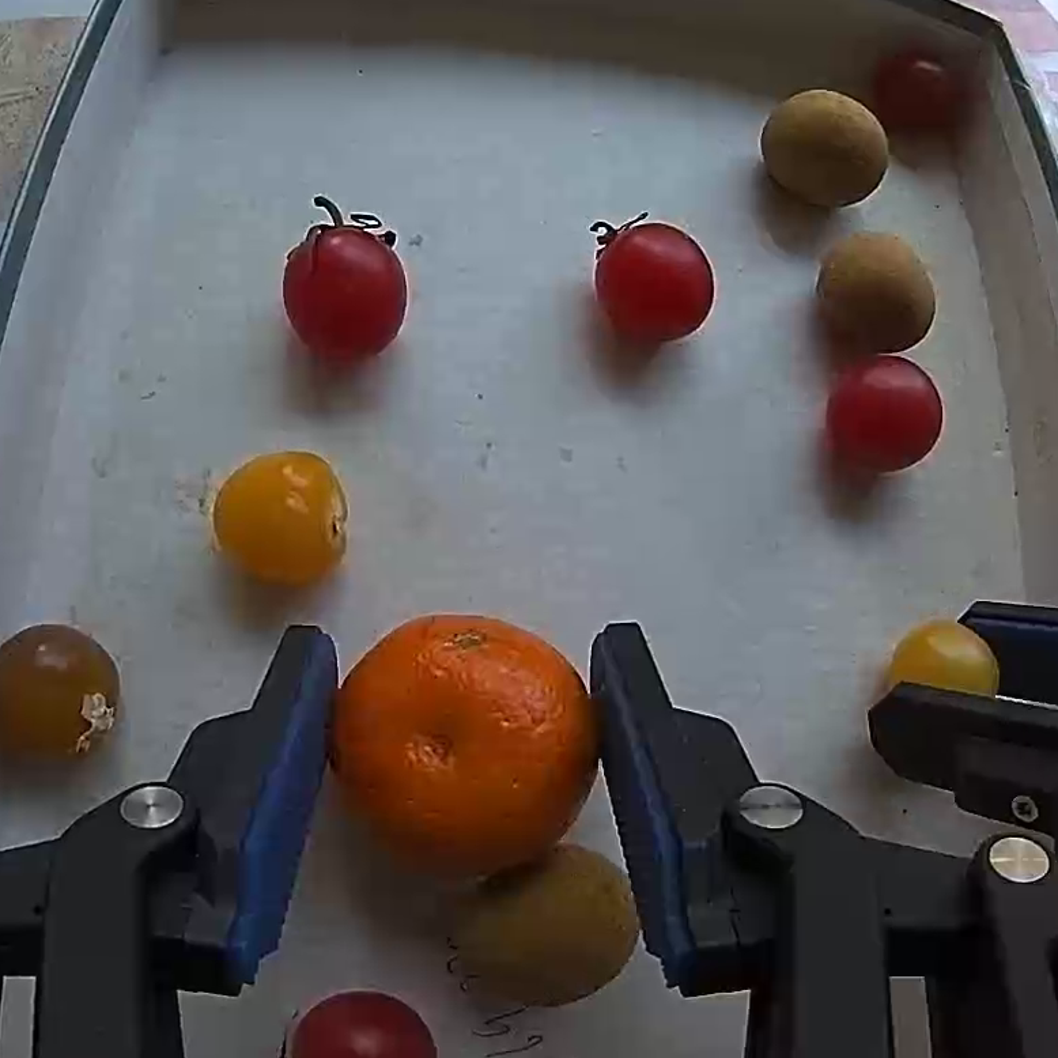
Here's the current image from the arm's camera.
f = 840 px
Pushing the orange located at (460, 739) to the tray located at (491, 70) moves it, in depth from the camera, farther
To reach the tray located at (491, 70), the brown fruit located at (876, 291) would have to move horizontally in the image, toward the left.
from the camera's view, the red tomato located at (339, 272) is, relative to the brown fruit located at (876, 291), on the left.
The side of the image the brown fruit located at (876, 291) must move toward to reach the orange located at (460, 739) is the left.
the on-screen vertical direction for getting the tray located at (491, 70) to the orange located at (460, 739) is down
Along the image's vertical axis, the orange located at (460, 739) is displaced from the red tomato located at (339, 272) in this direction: down.
